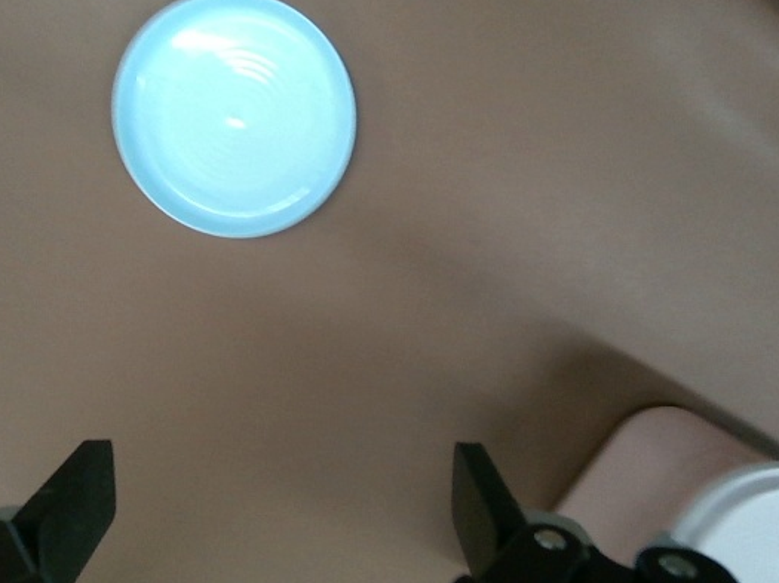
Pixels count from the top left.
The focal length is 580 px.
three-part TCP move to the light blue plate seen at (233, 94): Left 5.7 centimetres; up 16.4 centimetres; forward 30.1 centimetres
